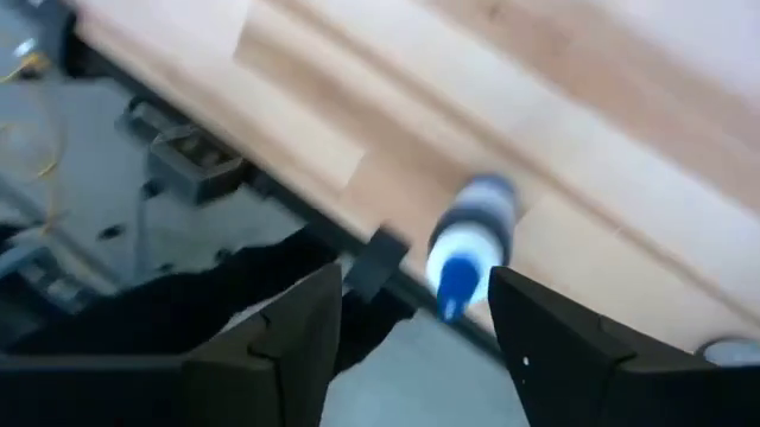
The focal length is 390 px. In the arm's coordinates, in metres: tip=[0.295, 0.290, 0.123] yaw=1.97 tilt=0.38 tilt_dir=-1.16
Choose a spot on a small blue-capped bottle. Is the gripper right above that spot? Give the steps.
Small blue-capped bottle: pixel (468, 242)
Spot straight below the gripper: (462, 208)
Offset right in the image ≈ 0.006 m
Offset up in the image ≈ -0.006 m
Image right, in the arm's axes = (cos(yaw), sin(yaw)) = (cos(1.97), sin(1.97)) = (-0.389, 0.921)
Image up, in the arm's axes = (-sin(yaw), cos(yaw)) = (-0.921, -0.389)
Move = offset right × image right + offset up × image up = 0.006 × (-0.389, 0.921) + (-0.006) × (-0.921, -0.389) = (0.003, 0.008) m
Goal = tip + move = (0.295, 0.290) + (0.003, 0.008) = (0.298, 0.298) m
Length of the move = √(0.003² + 0.008²) = 0.009 m
Lined up (within 0.02 m)? 0.009 < 0.02, so yes
